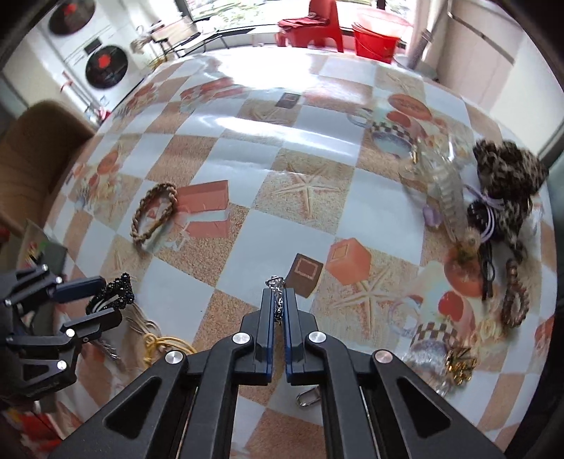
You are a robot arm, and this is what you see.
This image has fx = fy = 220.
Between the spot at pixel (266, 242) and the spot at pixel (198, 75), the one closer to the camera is the spot at pixel (266, 242).
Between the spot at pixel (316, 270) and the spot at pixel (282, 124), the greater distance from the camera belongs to the spot at pixel (282, 124).
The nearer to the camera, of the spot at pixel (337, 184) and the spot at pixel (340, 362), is the spot at pixel (340, 362).
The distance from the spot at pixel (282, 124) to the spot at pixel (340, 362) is 19.4 cm.
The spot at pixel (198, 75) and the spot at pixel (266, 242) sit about 29.5 cm from each other.
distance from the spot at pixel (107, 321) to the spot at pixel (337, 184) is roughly 20.7 cm
